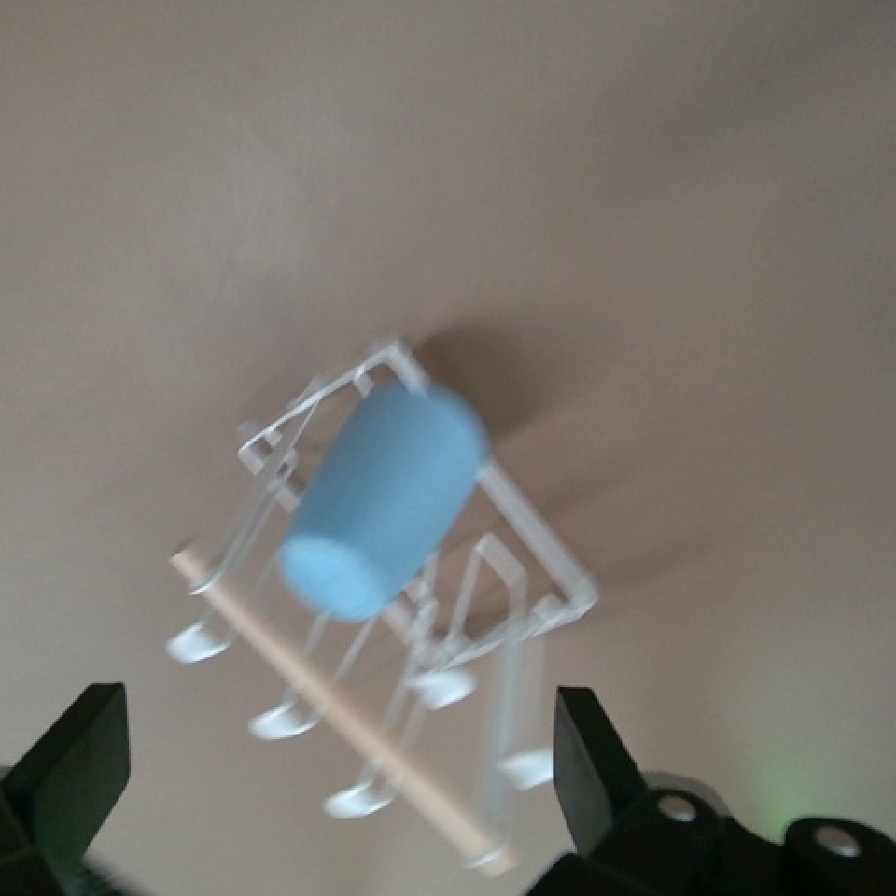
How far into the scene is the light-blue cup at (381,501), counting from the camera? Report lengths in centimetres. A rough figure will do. Close to 32 centimetres.
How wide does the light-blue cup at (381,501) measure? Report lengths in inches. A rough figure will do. Roughly 3 inches.
